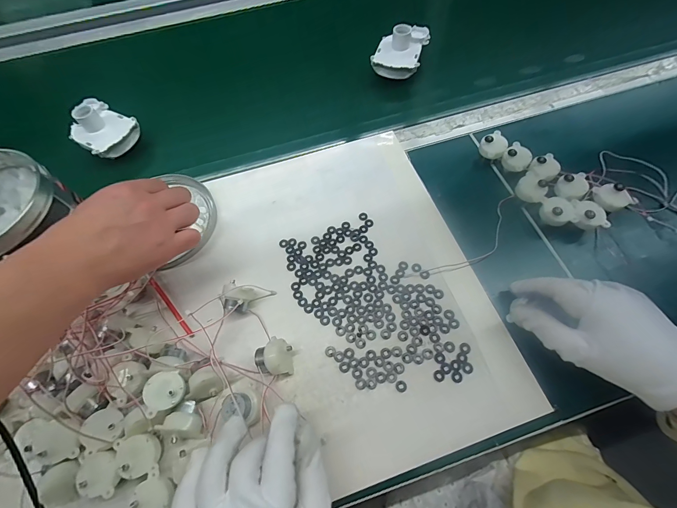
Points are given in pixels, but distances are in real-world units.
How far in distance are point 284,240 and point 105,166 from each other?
2.246 feet

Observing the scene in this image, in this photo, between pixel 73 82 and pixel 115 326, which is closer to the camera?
pixel 115 326

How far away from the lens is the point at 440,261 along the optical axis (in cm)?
36.0

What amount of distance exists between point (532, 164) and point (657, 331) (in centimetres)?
21.5

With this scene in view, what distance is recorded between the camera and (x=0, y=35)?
0.603 metres

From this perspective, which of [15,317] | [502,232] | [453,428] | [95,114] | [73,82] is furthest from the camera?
[73,82]

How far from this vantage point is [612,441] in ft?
1.707

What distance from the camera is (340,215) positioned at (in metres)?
0.397

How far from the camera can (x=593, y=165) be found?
395mm

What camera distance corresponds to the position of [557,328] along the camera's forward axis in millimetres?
284

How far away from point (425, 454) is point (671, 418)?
0.203 m

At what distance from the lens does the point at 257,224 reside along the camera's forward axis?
1.306 ft

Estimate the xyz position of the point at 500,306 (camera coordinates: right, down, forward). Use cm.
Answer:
(17.2, 5.6, 33.9)

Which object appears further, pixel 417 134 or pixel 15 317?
pixel 417 134

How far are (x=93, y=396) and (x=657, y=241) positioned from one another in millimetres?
613

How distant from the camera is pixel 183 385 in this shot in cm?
28.8

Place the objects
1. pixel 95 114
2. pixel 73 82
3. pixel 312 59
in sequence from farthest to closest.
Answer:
pixel 312 59
pixel 73 82
pixel 95 114

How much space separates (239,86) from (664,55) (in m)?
0.888

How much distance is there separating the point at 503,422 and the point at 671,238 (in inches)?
11.37

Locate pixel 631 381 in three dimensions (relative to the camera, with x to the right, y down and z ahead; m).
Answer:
(0.237, 0.103, 0.257)

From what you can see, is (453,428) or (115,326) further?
(115,326)

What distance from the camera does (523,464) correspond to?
33.0 centimetres

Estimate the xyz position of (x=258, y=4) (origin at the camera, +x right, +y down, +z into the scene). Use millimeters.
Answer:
(-161, -503, 646)
